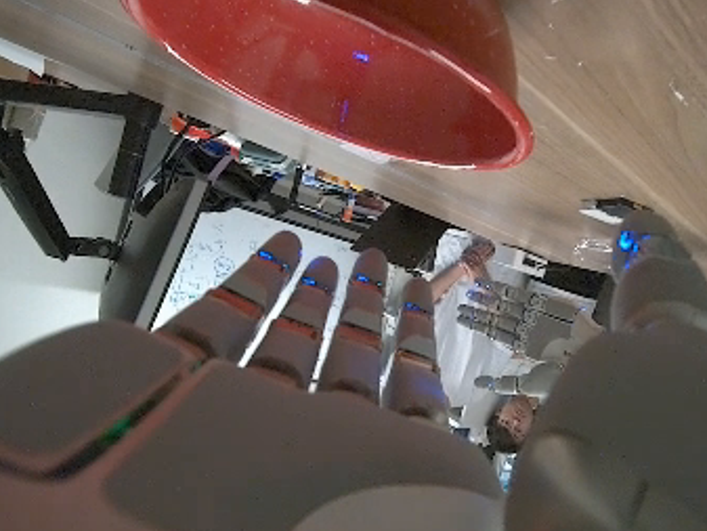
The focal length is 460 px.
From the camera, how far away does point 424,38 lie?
0.417ft

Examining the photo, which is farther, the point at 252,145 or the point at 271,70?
the point at 252,145

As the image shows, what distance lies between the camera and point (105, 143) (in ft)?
7.876

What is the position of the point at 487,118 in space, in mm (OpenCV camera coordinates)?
(63, -63, 209)

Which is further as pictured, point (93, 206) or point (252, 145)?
point (93, 206)

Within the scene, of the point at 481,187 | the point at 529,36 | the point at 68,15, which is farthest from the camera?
the point at 481,187

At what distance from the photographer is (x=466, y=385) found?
2098mm

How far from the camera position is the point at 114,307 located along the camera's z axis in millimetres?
922

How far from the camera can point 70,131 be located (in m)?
2.322

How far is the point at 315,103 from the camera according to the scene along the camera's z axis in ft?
0.880

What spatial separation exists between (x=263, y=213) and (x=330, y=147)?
1819 mm

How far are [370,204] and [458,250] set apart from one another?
29.78 inches

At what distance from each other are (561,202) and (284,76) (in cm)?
35.4

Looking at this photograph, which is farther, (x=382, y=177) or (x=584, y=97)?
(x=382, y=177)

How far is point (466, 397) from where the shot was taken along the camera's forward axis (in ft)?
6.983

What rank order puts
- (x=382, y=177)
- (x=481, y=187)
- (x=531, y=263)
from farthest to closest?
1. (x=531, y=263)
2. (x=382, y=177)
3. (x=481, y=187)

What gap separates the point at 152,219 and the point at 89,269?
5.701ft

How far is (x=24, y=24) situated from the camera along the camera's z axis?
535 mm

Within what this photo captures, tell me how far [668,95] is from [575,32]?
6.2cm

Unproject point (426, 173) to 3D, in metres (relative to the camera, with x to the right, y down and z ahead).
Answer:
(0.096, -0.108, 0.585)

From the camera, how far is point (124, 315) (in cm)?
86.5

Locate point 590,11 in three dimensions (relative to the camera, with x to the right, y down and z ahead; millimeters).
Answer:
(94, -93, 172)

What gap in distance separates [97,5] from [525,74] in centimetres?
32.4
